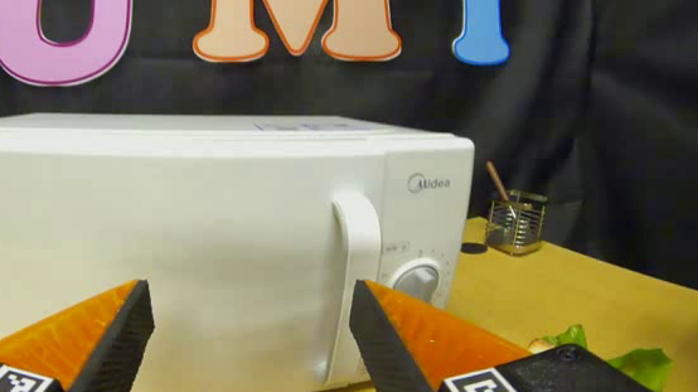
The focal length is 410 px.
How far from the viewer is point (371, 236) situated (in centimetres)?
21.0

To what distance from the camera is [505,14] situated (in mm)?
670

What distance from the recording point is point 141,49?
469mm

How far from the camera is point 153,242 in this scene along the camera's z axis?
0.194 metres

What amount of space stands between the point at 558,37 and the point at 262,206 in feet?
2.700

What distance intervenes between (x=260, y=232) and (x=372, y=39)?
0.476 m

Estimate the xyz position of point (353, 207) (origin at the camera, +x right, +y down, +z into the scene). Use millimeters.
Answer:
(3, 7, 217)

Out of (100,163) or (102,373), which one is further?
(100,163)

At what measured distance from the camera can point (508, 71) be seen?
2.332 feet

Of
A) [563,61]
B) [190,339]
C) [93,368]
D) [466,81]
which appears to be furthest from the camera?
[563,61]

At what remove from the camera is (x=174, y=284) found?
0.675 feet

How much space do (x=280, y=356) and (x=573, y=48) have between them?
899 millimetres

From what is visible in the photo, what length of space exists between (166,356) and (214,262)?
8.8cm

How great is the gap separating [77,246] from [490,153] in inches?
28.32

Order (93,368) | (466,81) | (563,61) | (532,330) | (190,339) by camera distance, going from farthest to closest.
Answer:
(563,61) → (466,81) → (532,330) → (190,339) → (93,368)

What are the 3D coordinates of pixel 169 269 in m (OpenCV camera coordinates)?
(-0.094, 0.049, 0.202)

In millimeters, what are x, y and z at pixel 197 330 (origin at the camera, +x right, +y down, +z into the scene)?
(-85, 97, 222)

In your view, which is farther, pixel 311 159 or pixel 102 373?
pixel 311 159

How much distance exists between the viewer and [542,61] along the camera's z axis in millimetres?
725

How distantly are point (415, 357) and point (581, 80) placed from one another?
93.3 cm

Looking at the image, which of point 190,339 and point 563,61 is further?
point 563,61

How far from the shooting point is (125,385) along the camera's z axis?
0.099 m

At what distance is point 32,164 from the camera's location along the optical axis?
0.518 ft
